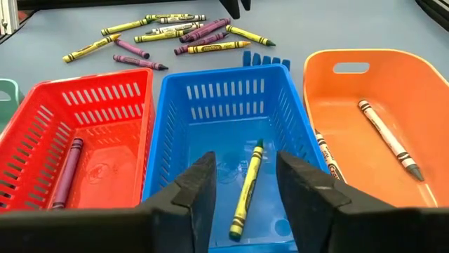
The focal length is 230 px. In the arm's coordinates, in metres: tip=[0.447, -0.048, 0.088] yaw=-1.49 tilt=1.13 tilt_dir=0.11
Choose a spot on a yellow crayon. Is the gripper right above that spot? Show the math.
Yellow crayon: pixel (236, 230)
Going straight down, the gripper lands at: (244, 228)
Offset right in the picture ~ -0.006 m
Offset up in the picture ~ -0.003 m
Picture right, in the arm's axes = (cos(yaw), sin(yaw)) = (cos(-1.49), sin(-1.49)) = (0.081, -0.997)
Picture up, in the arm's axes = (-sin(yaw), cos(yaw)) = (0.997, 0.081)
Move = offset right * picture right + offset up * picture up = -0.006 * (0.081, -0.997) + (-0.003) * (0.997, 0.081) = (-0.003, 0.006) m
Target = tip + move = (0.447, -0.048) + (-0.003, 0.006) = (0.444, -0.042) m
Length of the move = sqrt((-0.003)**2 + 0.006**2) = 0.007 m
Lined up (within 0.02 m)? 0.007 < 0.02, so yes
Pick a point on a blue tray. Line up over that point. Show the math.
Blue tray: pixel (226, 107)
Going straight down, the gripper lands at: (244, 228)
Offset right in the picture ~ -0.011 m
Offset up in the picture ~ 0.112 m
Picture right, in the arm's axes = (cos(yaw), sin(yaw)) = (cos(-1.49), sin(-1.49)) = (0.081, -0.997)
Picture up, in the arm's axes = (-sin(yaw), cos(yaw)) = (0.997, 0.081)
Move = offset right * picture right + offset up * picture up = -0.011 * (0.081, -0.997) + 0.112 * (0.997, 0.081) = (0.111, 0.020) m
Target = tip + move = (0.447, -0.048) + (0.111, 0.020) = (0.558, -0.028) m
Length of the move = sqrt(0.111**2 + 0.020**2) = 0.113 m
Lined up already (within 0.02 m)? 0.113 >= 0.02, so no
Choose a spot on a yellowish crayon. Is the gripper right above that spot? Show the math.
Yellowish crayon: pixel (231, 29)
Going straight down, the gripper lands at: (244, 228)
Offset right in the picture ~ -0.002 m
Offset up in the picture ~ 0.294 m
Picture right, in the arm's axes = (cos(yaw), sin(yaw)) = (cos(-1.49), sin(-1.49)) = (0.081, -0.997)
Picture up, in the arm's axes = (-sin(yaw), cos(yaw)) = (0.997, 0.081)
Move = offset right * picture right + offset up * picture up = -0.002 * (0.081, -0.997) + 0.294 * (0.997, 0.081) = (0.293, 0.026) m
Target = tip + move = (0.447, -0.048) + (0.293, 0.026) = (0.740, -0.022) m
Length of the move = sqrt(0.293**2 + 0.026**2) = 0.294 m
Lined up (within 0.02 m)? 0.294 >= 0.02, so no
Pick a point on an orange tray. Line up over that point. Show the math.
Orange tray: pixel (401, 84)
Going straight down, the gripper lands at: (244, 228)
Offset right in the picture ~ 0.152 m
Offset up in the picture ~ 0.111 m
Picture right, in the arm's axes = (cos(yaw), sin(yaw)) = (cos(-1.49), sin(-1.49)) = (0.081, -0.997)
Picture up, in the arm's axes = (-sin(yaw), cos(yaw)) = (0.997, 0.081)
Move = offset right * picture right + offset up * picture up = 0.152 * (0.081, -0.997) + 0.111 * (0.997, 0.081) = (0.123, -0.143) m
Target = tip + move = (0.447, -0.048) + (0.123, -0.143) = (0.570, -0.191) m
Length of the move = sqrt(0.123**2 + (-0.143)**2) = 0.189 m
Lined up already (within 0.02 m)? 0.189 >= 0.02, so no
